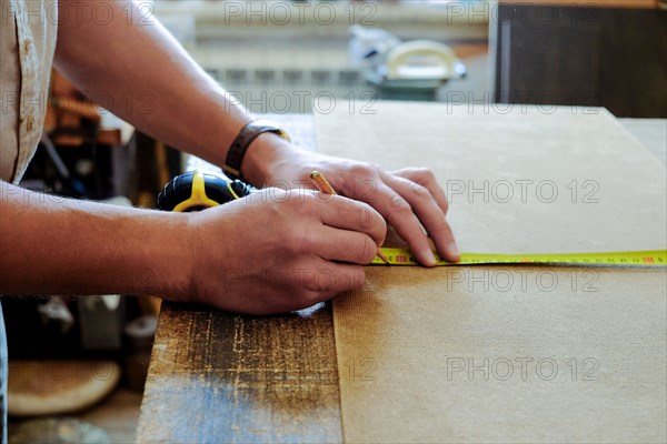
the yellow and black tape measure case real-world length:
7 centimetres
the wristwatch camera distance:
109 centimetres
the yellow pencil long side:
9 centimetres
